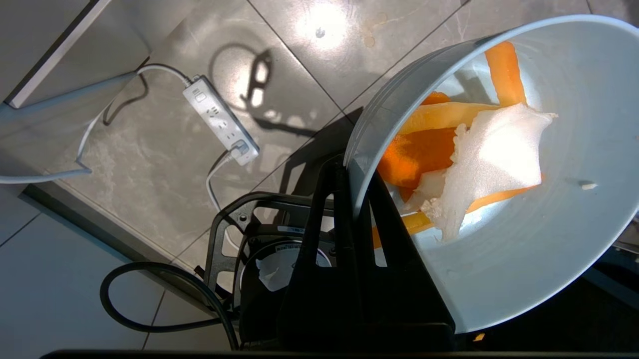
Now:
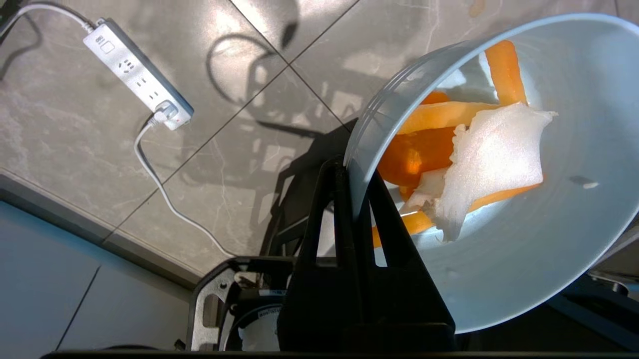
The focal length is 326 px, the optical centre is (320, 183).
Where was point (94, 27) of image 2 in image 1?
[191, 82]
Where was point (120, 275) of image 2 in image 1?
[180, 301]
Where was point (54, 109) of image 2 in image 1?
[144, 148]
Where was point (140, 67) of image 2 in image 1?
[223, 113]
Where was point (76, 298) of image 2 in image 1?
[148, 318]
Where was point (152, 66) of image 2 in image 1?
[231, 112]
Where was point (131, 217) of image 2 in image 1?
[190, 247]
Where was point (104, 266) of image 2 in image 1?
[167, 291]
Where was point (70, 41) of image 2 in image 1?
[169, 93]
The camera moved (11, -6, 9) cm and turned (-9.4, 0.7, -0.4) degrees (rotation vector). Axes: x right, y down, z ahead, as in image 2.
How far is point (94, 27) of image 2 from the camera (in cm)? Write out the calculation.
Same point in image 1: (191, 82)
Lens distortion: small
With the camera's turn undone = (191, 82) rotated by (9.4, -0.7, 0.4) degrees = (178, 18)
Shift in x = 178 - 94 = 84 px
Pixels from centre = 178 - 320 = -142 px
Depth = (focal length × move right - pixels from centre × move ahead) / shift = (326 × 11 - (-142) × 9) / 84 = (3586 - (-1278)) / 84 = 4864 / 84 = 57.9 cm
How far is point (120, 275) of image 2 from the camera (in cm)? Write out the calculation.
Same point in image 1: (180, 301)
Lens distortion: small
With the camera's turn undone = (180, 301) rotated by (9.4, -0.7, 0.4) degrees = (181, 243)
Shift in x = 181 - 120 = 61 px
Pixels from centre = 181 - 320 = -139 px
Depth = (focal length × move right - pixels from centre × move ahead) / shift = (326 × 11 - (-139) × 9) / 61 = (3586 - (-1251)) / 61 = 4837 / 61 = 79.3 cm
